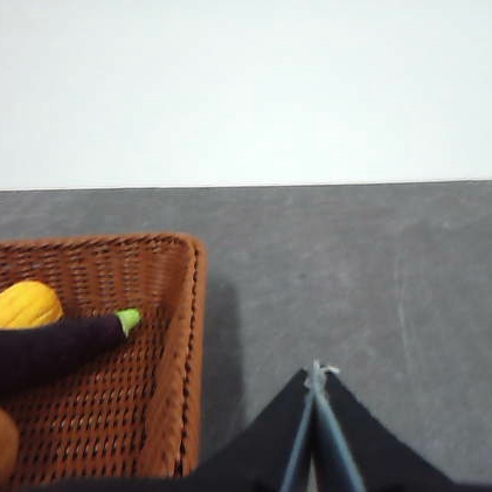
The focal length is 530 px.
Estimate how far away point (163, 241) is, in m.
0.425
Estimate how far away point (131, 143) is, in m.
0.678
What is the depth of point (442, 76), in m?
0.687
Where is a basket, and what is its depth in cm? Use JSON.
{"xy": [119, 417], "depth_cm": 32.3}
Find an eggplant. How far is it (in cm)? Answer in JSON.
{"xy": [0, 361], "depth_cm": 28.9}
